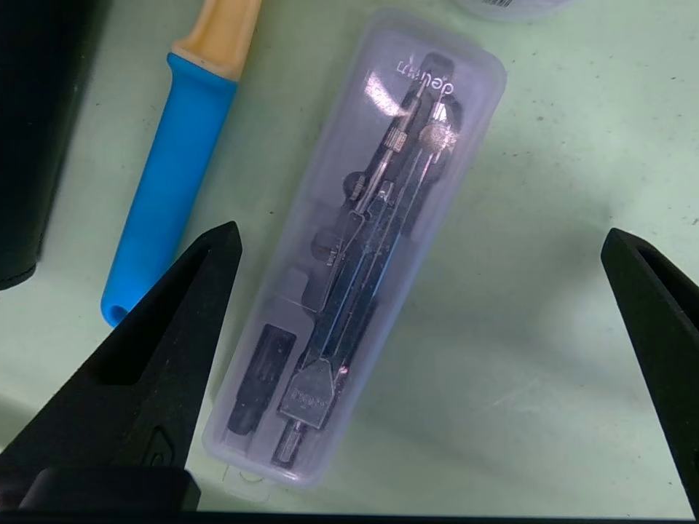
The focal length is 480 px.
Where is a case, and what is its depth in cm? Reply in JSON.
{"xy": [403, 132], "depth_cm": 12.5}
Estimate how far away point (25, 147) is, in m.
0.11
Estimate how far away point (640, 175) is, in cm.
13.2
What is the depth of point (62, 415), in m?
0.07
